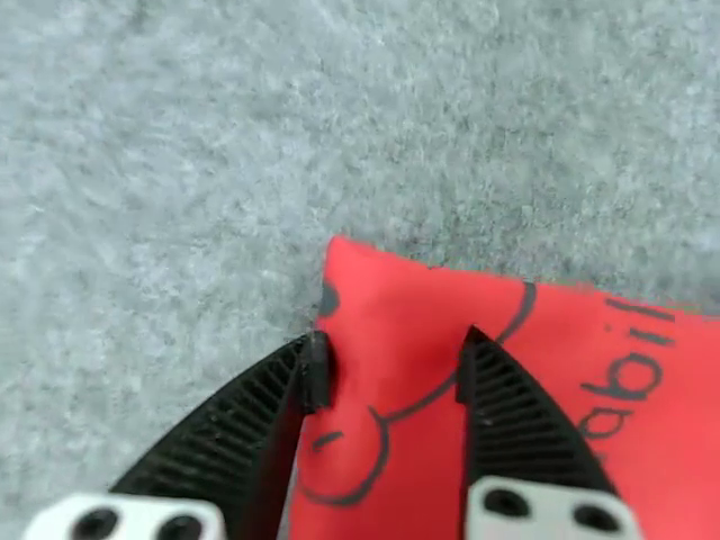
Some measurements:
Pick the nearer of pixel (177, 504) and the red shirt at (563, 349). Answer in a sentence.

Between pixel (177, 504) and the red shirt at (563, 349), the one that comes first in depth is pixel (177, 504).

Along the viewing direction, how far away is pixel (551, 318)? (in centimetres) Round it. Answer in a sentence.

From where the picture was taken, pixel (551, 318) is about 13 centimetres away.

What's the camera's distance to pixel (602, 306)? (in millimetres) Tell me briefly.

Pixel (602, 306) is at a depth of 136 millimetres.

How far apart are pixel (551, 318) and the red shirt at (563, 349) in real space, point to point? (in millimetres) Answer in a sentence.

A straight line from pixel (551, 318) to the red shirt at (563, 349) would be 9 millimetres long.

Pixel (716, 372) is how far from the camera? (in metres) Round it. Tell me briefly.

In camera coordinates, pixel (716, 372) has a depth of 0.14 metres.

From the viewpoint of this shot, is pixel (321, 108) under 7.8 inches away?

Yep

